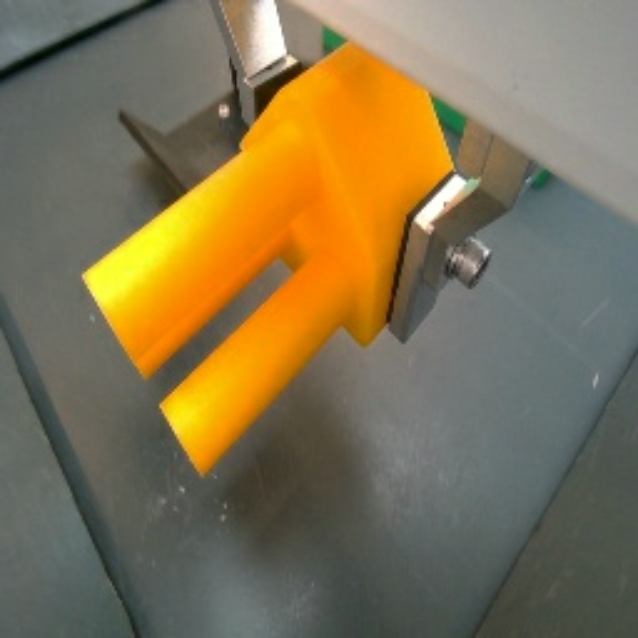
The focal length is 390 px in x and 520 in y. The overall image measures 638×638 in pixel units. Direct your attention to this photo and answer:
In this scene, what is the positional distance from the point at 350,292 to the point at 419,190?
3.3cm

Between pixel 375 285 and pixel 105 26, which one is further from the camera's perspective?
pixel 105 26

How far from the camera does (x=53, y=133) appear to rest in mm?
331

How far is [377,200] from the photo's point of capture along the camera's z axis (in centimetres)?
11.7

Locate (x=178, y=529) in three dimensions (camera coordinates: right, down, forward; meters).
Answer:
(-0.067, 0.078, 0.194)

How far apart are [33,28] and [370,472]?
43.3 centimetres

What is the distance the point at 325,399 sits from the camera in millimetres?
222

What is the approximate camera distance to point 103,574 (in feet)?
0.573

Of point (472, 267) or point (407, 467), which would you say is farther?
point (407, 467)

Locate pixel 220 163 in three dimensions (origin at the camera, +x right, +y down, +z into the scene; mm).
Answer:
(-70, -92, 300)

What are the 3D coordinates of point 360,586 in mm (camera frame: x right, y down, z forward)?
(23, 93, 182)

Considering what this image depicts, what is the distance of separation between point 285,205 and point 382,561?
14.0 cm

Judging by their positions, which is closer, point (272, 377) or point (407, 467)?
point (272, 377)

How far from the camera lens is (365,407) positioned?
220 millimetres

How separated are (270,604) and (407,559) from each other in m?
0.067

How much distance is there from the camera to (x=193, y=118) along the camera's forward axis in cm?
32.5

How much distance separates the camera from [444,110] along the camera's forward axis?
322 millimetres

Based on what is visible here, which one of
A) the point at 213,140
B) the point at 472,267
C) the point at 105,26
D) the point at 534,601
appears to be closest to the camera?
the point at 472,267

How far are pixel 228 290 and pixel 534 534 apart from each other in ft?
0.554

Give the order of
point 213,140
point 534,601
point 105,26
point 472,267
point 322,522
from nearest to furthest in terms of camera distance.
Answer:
point 472,267, point 534,601, point 322,522, point 213,140, point 105,26

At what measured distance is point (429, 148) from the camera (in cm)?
12.7

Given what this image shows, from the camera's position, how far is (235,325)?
0.805 feet

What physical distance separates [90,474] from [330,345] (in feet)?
0.465
